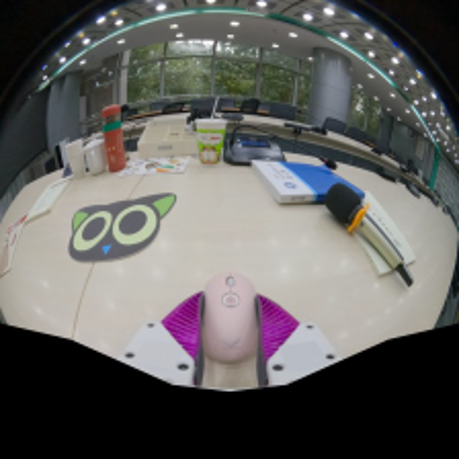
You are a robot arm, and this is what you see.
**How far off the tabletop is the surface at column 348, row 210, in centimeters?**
4.8 cm

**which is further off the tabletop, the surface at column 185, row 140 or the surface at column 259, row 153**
The surface at column 185, row 140

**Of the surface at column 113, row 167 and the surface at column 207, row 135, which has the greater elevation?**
The surface at column 207, row 135

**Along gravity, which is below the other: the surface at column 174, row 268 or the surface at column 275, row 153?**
The surface at column 174, row 268

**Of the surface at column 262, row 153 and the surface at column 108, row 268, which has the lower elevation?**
The surface at column 108, row 268

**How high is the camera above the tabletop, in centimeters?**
19.6 cm

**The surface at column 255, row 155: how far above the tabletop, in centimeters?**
2.8 cm

